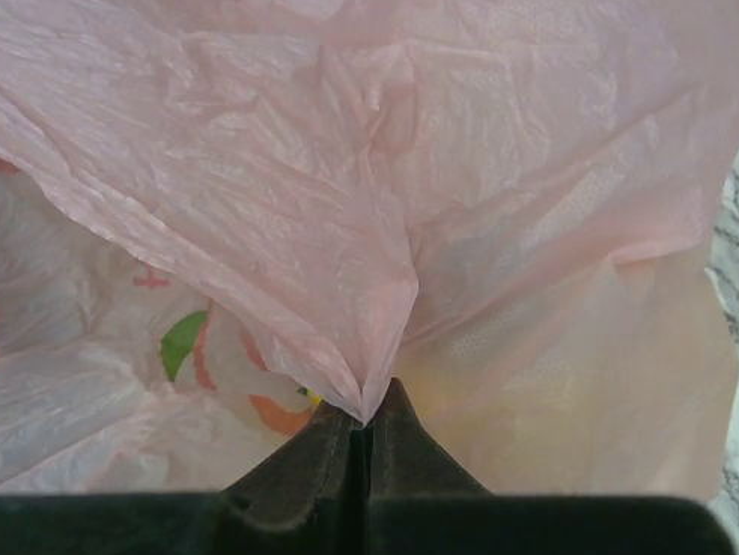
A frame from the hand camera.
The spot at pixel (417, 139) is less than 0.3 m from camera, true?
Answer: yes
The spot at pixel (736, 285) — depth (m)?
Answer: 0.249 m
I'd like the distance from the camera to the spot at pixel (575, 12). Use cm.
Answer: 20.1 cm
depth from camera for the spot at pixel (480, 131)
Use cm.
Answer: 19.4 cm
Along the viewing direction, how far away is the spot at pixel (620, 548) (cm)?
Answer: 3.0 cm
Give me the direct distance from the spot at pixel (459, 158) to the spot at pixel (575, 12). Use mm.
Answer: 67 mm
